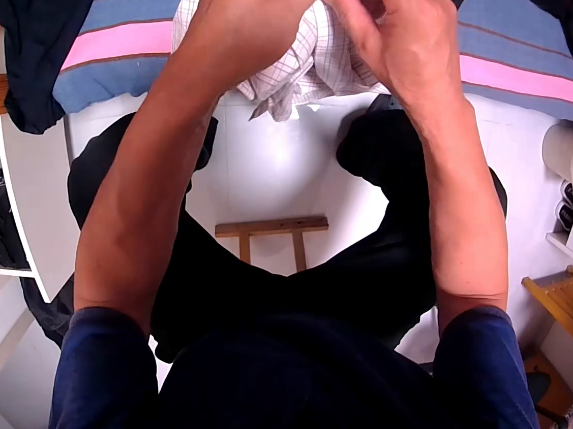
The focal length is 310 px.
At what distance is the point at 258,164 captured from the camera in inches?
32.08

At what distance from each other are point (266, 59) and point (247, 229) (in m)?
0.67

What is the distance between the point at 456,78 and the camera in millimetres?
191

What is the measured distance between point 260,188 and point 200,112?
659 mm

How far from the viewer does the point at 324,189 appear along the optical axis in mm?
846

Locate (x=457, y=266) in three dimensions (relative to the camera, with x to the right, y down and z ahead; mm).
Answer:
(171, 52, 276)

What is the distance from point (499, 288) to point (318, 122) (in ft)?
2.02

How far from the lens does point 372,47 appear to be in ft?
0.64

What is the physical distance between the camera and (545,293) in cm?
95.3

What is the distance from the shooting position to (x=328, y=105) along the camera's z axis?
2.522 feet

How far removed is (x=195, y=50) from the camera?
158 mm

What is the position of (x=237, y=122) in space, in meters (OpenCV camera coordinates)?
(-0.124, -0.231, 0.759)

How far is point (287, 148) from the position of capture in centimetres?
80.2

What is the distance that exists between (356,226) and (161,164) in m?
0.71

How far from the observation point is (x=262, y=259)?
103.9 cm

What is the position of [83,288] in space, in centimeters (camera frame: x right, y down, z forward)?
(-17.7, 6.5, 22.6)
